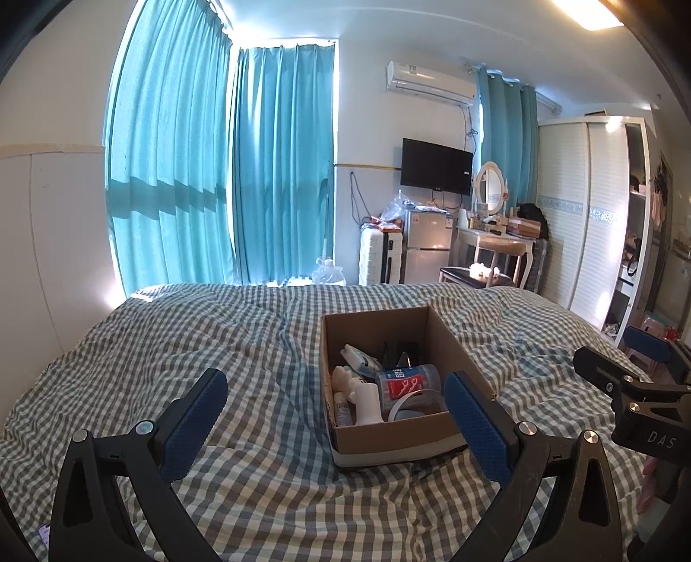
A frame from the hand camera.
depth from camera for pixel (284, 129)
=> Approximately 2006 mm.
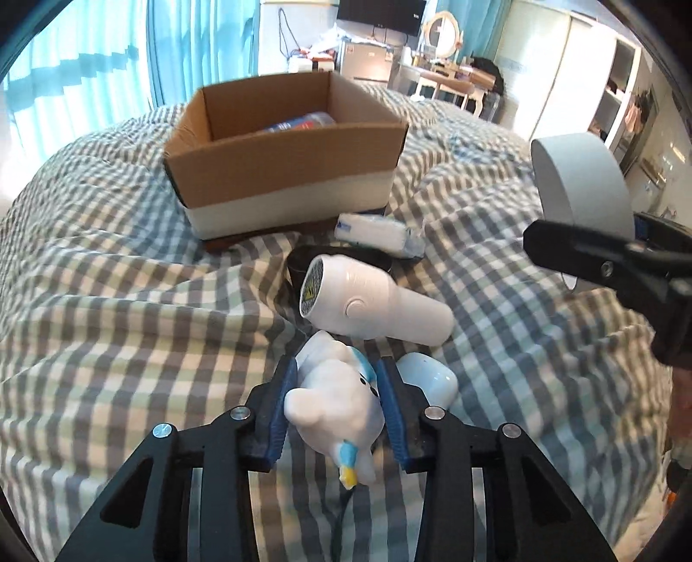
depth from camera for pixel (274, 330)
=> Approximately 148 mm.
